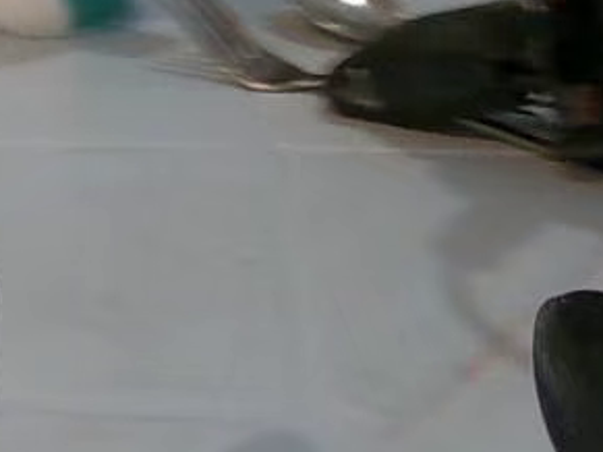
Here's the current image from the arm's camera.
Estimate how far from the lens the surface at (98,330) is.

7.3 in

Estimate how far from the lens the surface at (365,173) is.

9.6 in

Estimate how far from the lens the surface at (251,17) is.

13.9 in

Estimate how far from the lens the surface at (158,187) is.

9.4 in

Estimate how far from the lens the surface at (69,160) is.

10.0 in

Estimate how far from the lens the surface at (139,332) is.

7.3 in

